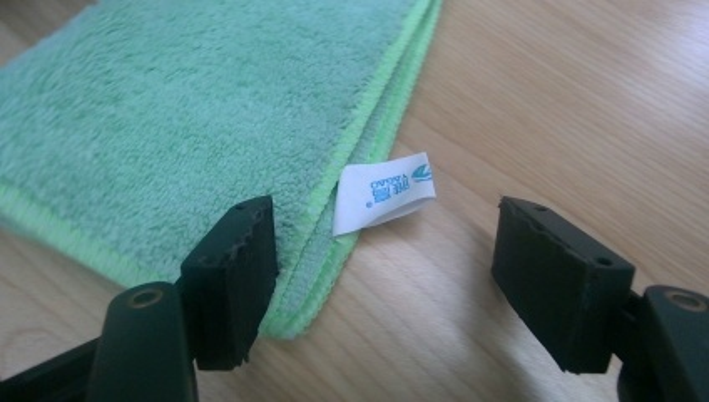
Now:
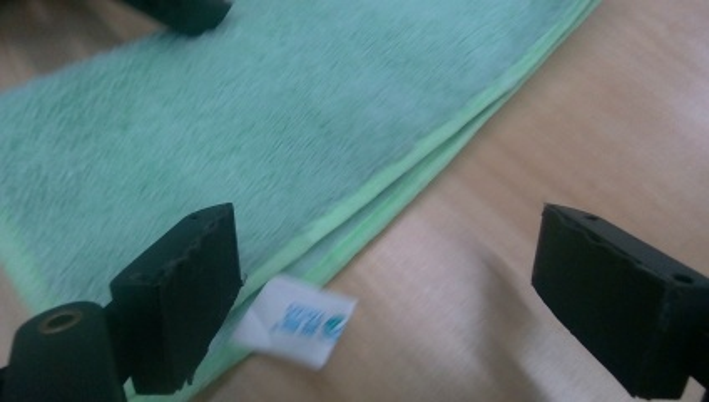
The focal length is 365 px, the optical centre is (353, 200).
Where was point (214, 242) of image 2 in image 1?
on the gripper
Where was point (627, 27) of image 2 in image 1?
out of view
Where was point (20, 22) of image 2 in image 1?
out of view
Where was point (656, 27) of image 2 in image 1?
out of view
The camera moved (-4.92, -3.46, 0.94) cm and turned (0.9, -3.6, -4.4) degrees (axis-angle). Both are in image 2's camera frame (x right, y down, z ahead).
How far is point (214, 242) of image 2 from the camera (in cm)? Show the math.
In image 1: it moves with the camera, so can't triangulate
Depth ≈ 7.7 cm
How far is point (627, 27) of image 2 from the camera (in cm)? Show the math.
In image 1: out of view, so can't triangulate
Depth ≈ 15.8 cm
